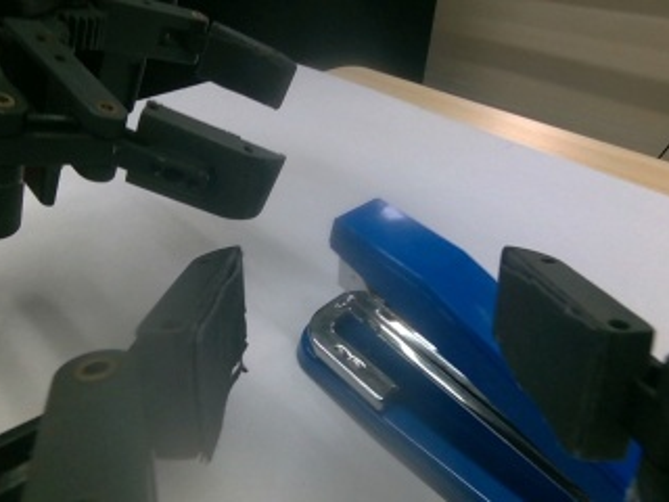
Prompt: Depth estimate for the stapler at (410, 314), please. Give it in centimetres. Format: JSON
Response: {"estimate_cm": 14.3}

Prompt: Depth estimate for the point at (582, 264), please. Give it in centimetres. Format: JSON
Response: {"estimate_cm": 22.7}

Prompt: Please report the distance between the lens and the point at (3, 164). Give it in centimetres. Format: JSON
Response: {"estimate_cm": 10.5}

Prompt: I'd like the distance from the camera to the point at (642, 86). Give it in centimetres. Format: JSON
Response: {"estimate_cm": 114.1}

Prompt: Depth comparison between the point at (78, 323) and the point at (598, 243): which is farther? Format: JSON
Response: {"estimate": "point at (598, 243)"}

